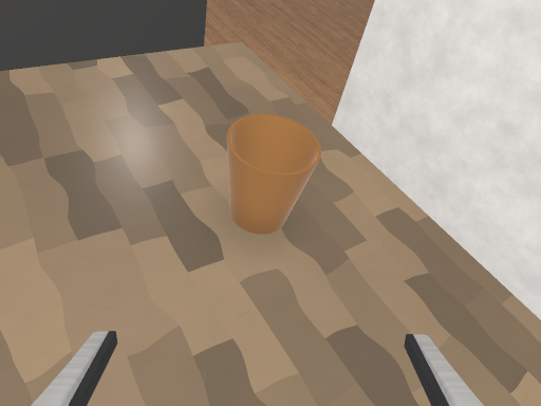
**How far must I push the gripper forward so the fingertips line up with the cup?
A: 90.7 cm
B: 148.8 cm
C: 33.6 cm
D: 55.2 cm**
C

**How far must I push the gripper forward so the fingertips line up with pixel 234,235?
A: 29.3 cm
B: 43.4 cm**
A

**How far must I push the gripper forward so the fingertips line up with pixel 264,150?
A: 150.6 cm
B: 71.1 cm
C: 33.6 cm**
C

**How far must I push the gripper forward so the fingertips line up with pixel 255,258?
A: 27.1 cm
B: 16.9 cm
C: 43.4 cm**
A

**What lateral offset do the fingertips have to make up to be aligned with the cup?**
Right: 0.6 cm.

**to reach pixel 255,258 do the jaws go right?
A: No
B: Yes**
A

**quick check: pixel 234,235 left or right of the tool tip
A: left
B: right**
A

